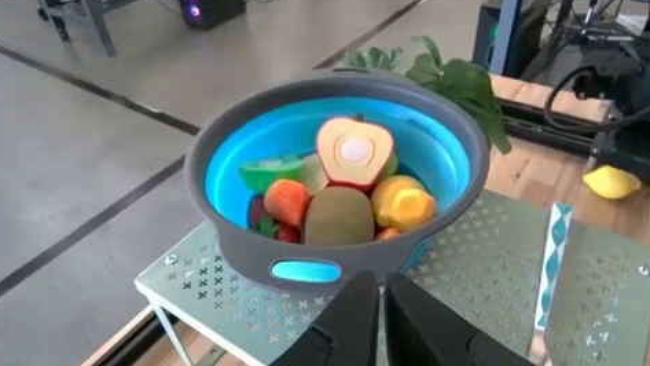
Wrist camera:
| camera depth of the fruit near (286, 198) | 11.8 inches |
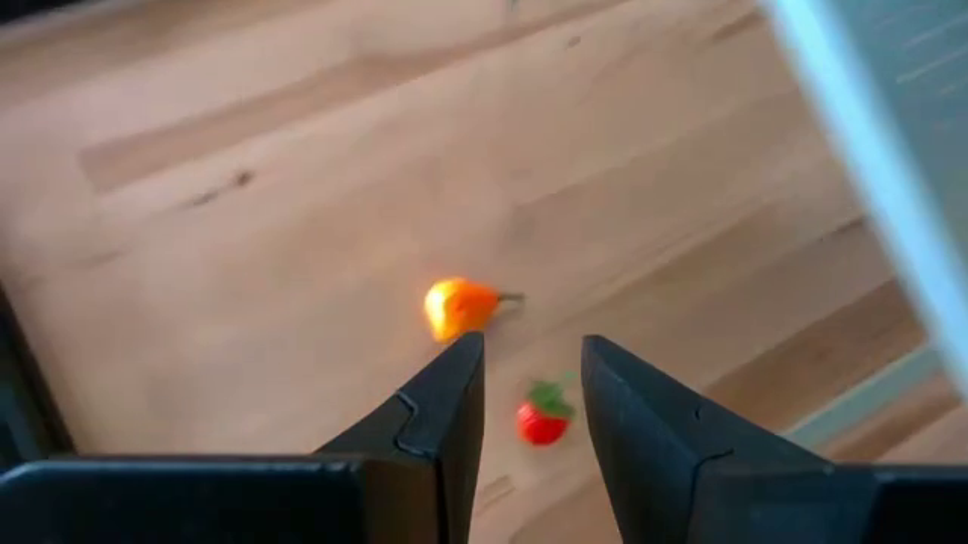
| camera depth of the small red strawberry | 9.7 inches |
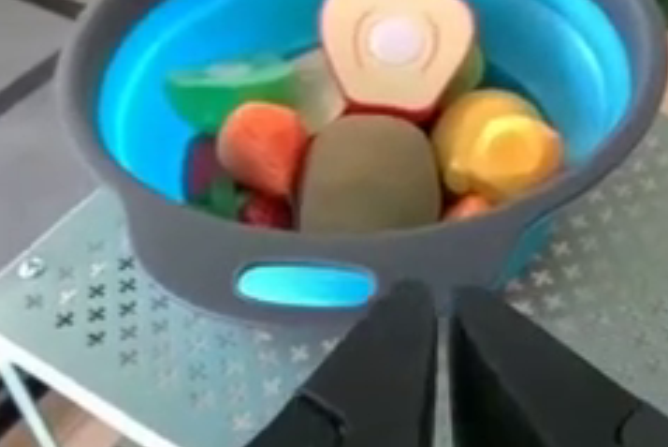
| camera depth of the fruit near (262, 141) | 12.0 inches |
